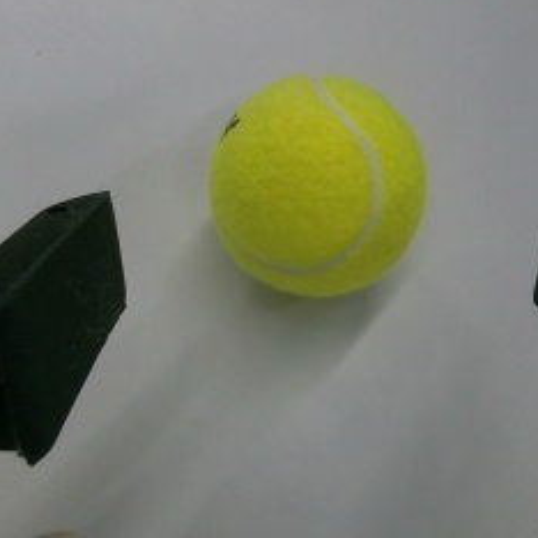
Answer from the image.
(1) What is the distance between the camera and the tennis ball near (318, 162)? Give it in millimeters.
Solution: Approximately 125 mm.
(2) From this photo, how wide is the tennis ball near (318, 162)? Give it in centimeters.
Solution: roughly 6.0 cm
